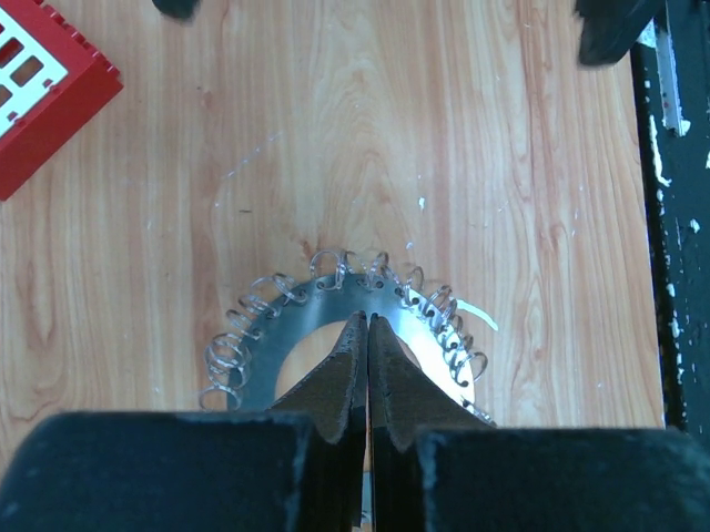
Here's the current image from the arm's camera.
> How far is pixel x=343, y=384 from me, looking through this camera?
Looks like 9.3 cm.
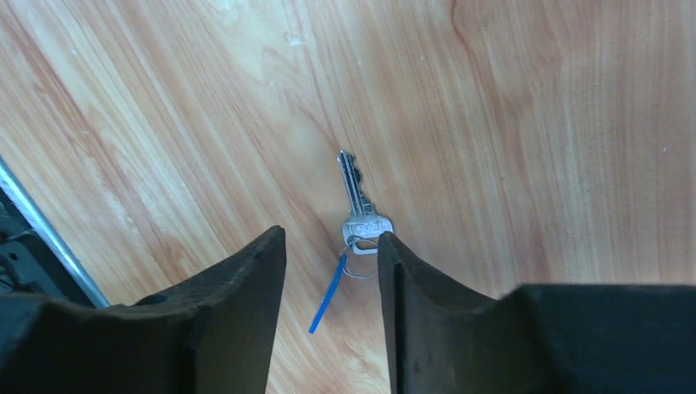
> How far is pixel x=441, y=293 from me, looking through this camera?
Looks like 7.8 cm.
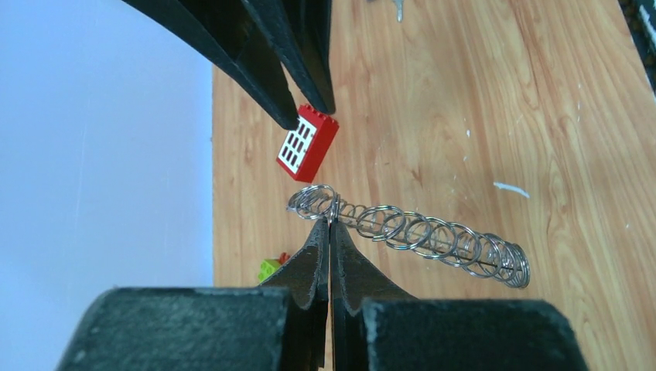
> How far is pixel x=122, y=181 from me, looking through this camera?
Looks like 63.9 cm.
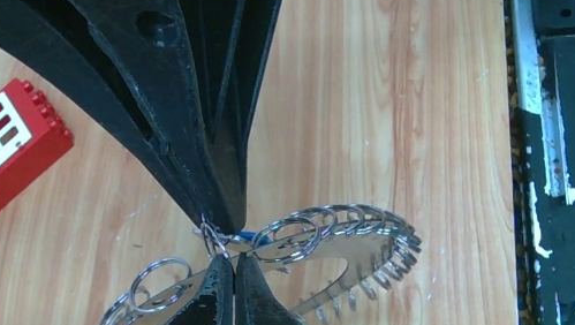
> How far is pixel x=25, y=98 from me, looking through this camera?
Looks like 36.9 cm.
